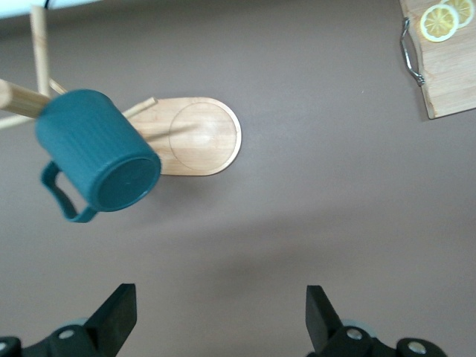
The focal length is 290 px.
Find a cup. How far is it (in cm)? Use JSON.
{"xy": [91, 143], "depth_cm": 24.6}
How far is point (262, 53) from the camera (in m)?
0.50
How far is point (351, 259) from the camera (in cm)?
50.3
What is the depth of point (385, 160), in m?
0.50
